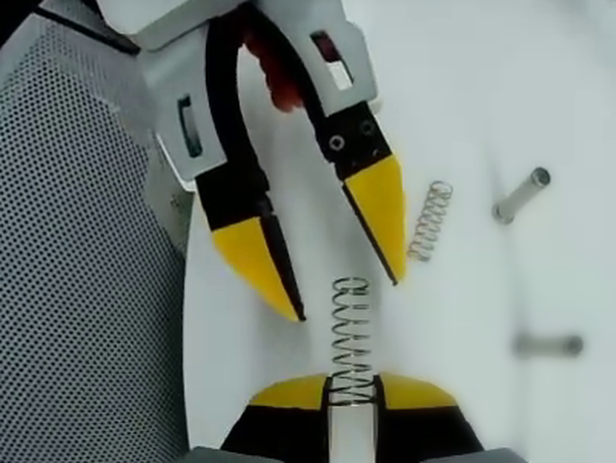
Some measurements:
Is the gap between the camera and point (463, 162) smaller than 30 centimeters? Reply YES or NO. YES
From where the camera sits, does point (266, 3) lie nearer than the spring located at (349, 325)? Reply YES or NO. YES
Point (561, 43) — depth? 23.9 centimeters
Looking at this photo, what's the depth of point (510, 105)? 21.9 centimeters
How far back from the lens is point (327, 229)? 20.6 centimeters
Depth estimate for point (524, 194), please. 15.3 centimeters
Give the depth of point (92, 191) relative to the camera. 18.1 centimeters
